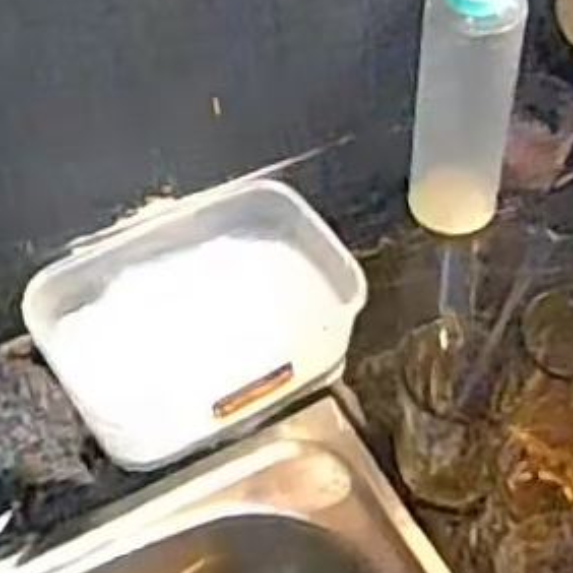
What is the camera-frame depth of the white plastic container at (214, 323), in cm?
80.0
